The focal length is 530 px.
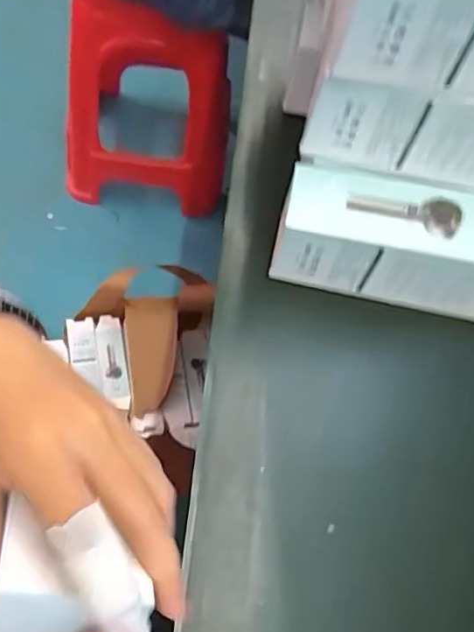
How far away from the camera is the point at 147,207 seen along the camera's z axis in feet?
4.729

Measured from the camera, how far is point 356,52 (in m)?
0.369

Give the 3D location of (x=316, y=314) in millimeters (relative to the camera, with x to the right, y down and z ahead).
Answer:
(70, 8, 528)

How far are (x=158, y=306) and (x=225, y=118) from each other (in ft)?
2.407

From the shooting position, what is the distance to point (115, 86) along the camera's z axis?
1.621 m

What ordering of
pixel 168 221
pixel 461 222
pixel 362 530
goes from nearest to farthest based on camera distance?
pixel 461 222, pixel 362 530, pixel 168 221

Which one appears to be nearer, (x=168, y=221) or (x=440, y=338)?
(x=440, y=338)

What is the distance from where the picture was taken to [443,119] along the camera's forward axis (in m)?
0.397

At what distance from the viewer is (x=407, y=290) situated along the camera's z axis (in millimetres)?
429

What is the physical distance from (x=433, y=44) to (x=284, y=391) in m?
0.290

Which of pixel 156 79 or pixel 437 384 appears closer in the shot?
pixel 437 384

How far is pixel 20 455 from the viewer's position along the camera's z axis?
17.0 centimetres

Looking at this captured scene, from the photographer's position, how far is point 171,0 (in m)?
1.003

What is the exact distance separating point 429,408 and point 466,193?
0.172 metres

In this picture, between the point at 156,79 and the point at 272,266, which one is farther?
the point at 156,79

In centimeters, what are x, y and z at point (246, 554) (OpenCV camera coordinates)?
(0.5, 15.9, 32.9)

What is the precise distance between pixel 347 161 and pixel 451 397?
211 millimetres

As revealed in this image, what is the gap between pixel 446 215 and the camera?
16.42 inches

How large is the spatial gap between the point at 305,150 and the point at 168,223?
3.533ft

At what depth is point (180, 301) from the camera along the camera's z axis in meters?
1.154

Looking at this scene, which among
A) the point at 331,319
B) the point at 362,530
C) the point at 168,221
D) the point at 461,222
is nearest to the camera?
the point at 461,222

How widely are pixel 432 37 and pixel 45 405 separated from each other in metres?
0.305

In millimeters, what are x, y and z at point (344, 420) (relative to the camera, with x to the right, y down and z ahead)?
(96, 105, 504)
